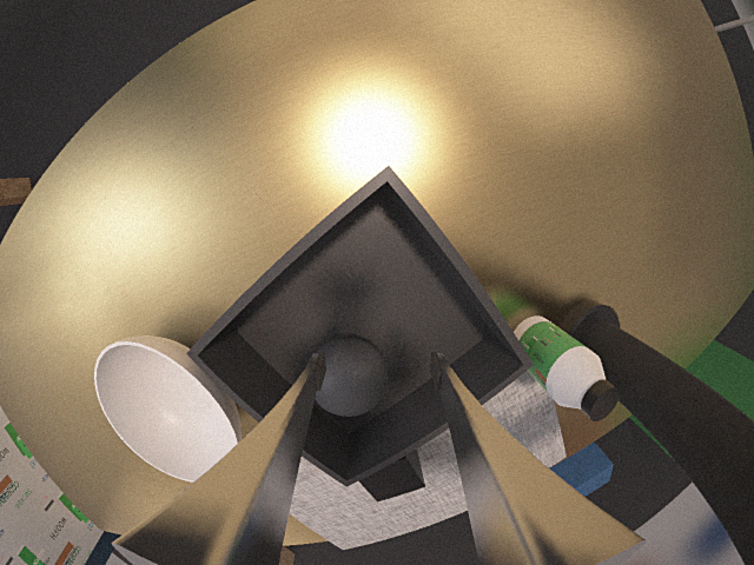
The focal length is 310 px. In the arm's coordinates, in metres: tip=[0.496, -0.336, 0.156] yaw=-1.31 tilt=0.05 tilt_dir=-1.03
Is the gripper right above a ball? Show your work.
Ball: at (351, 377)
Where the gripper would land: (369, 286)
Gap right in the image ≈ -0.016 m
Gap up in the image ≈ -0.051 m
Image right, in the arm's axes = (cos(yaw), sin(yaw)) = (cos(-1.31), sin(-1.31)) = (0.258, -0.966)
Image up, in the arm's axes = (-sin(yaw), cos(yaw)) = (0.966, 0.258)
Move = gap right × image right + gap up × image up = -0.016 × (0.258, -0.966) + (-0.051) × (0.966, 0.258) = (-0.053, 0.002) m
New position = tip + move = (0.496, -0.336) + (-0.053, 0.002) = (0.443, -0.334) m
Distance to move = √((-0.053)² + 0.002²) = 0.053 m
Lined up (within 0.02 m)? 0.053 ≥ 0.02, so no
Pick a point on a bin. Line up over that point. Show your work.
Bin: at (376, 305)
Where the gripper would land: (369, 286)
Gap right in the image ≈ 0.006 m
Gap up in the image ≈ -0.017 m
Image right, in the arm's axes = (cos(yaw), sin(yaw)) = (cos(-1.31), sin(-1.31)) = (0.258, -0.966)
Image up, in the arm's axes = (-sin(yaw), cos(yaw)) = (0.966, 0.258)
Move = gap right × image right + gap up × image up = 0.006 × (0.258, -0.966) + (-0.017) × (0.966, 0.258) = (-0.015, -0.010) m
New position = tip + move = (0.496, -0.336) + (-0.015, -0.010) = (0.481, -0.346) m
Distance to move = √((-0.015)² + (-0.010)²) = 0.018 m
Lined up to begin with (within 0.02 m)? 0.018 < 0.02, so yes
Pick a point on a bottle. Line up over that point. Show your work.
Bottle: at (567, 369)
Where the gripper would land: (369, 286)
Gap right in the image ≈ 0.147 m
Gap up in the image ≈ -0.046 m
Image right, in the arm's axes = (cos(yaw), sin(yaw)) = (cos(-1.31), sin(-1.31)) = (0.258, -0.966)
Image up, in the arm's axes = (-sin(yaw), cos(yaw)) = (0.966, 0.258)
Move = gap right × image right + gap up × image up = 0.147 × (0.258, -0.966) + (-0.046) × (0.966, 0.258) = (-0.007, -0.154) m
New position = tip + move = (0.496, -0.336) + (-0.007, -0.154) = (0.489, -0.490) m
Distance to move = √((-0.007)² + (-0.154)²) = 0.154 m
Lined up to begin with (within 0.02 m)? 0.154 ≥ 0.02, so no
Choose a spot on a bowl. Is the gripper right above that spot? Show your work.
Bowl: at (165, 405)
Where the gripper would land: (369, 286)
Gap right in the image ≈ -0.244 m
Gap up in the image ≈ -0.142 m
Image right, in the arm's axes = (cos(yaw), sin(yaw)) = (cos(-1.31), sin(-1.31)) = (0.258, -0.966)
Image up, in the arm's axes = (-sin(yaw), cos(yaw)) = (0.966, 0.258)
Move = gap right × image right + gap up × image up = -0.244 × (0.258, -0.966) + (-0.142) × (0.966, 0.258) = (-0.200, 0.199) m
New position = tip + move = (0.496, -0.336) + (-0.200, 0.199) = (0.296, -0.137) m
Distance to move = √((-0.200)² + 0.199²) = 0.282 m
Lined up (within 0.02 m)? 0.282 ≥ 0.02, so no
